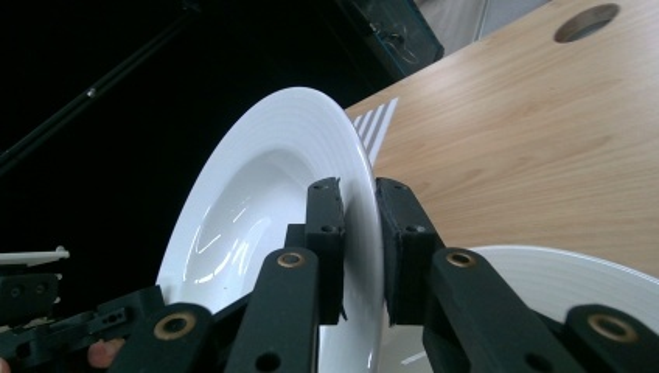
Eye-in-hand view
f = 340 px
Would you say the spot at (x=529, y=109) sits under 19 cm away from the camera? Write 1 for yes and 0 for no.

0

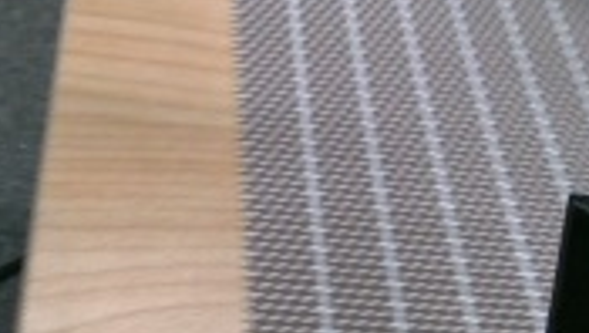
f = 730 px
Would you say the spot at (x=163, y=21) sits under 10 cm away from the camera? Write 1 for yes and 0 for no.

0

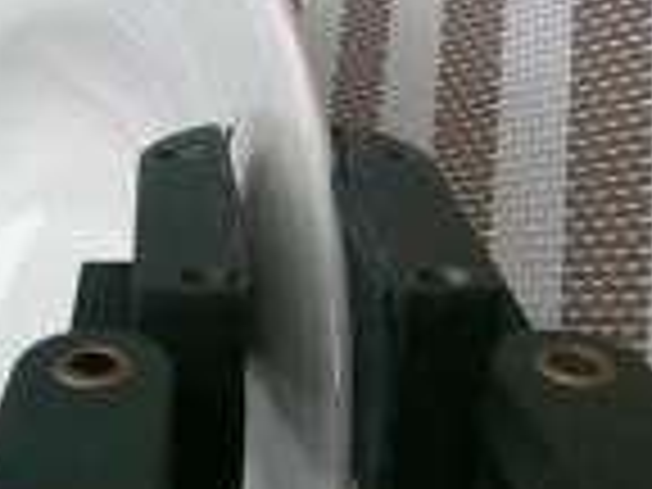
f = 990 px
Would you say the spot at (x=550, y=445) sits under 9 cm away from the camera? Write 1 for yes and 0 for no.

1

